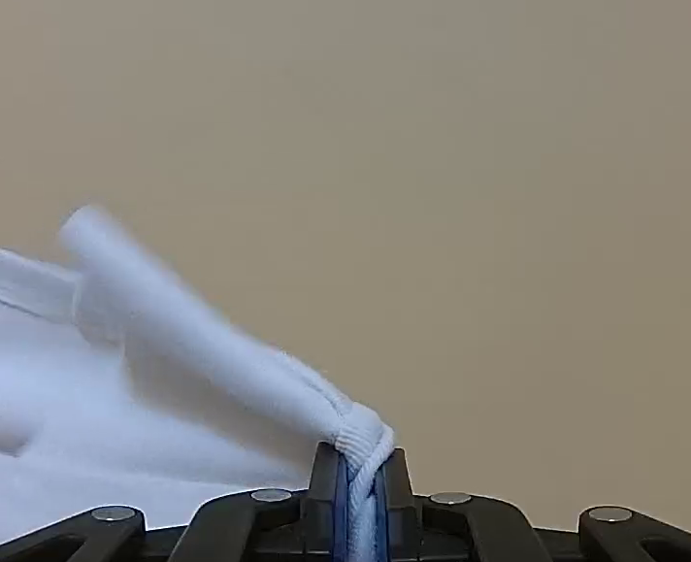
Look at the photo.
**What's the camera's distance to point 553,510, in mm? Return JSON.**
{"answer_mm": 204}

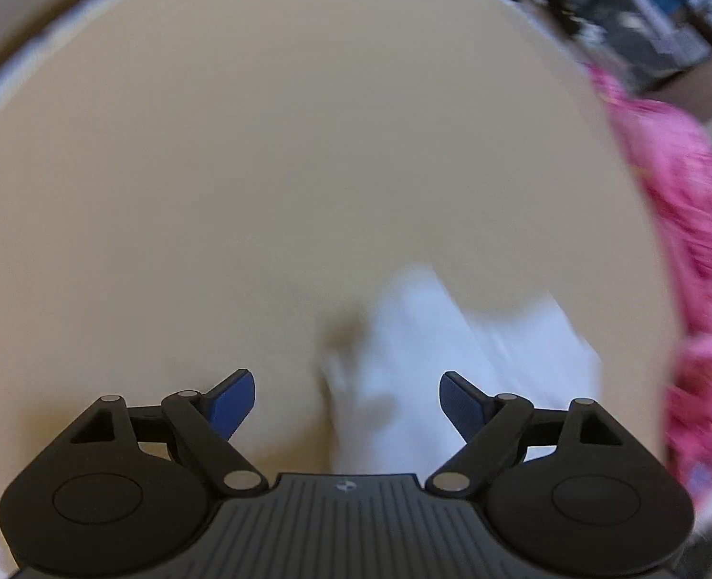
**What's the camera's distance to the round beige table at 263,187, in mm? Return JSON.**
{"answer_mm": 265}

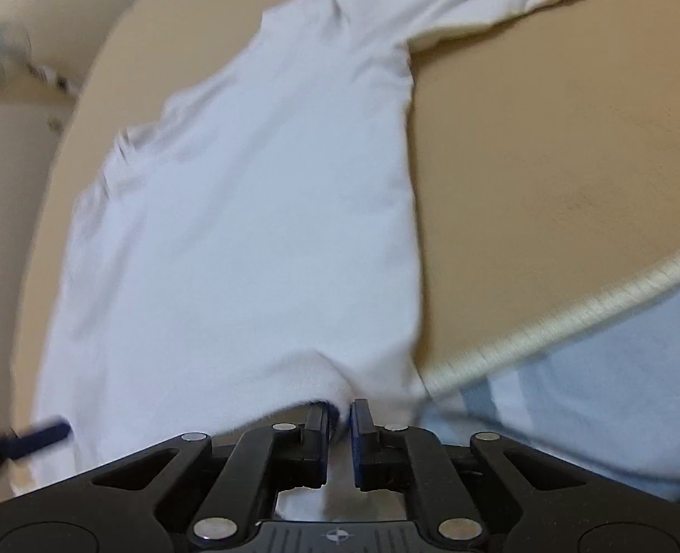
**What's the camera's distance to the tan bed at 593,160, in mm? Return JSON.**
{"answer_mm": 207}

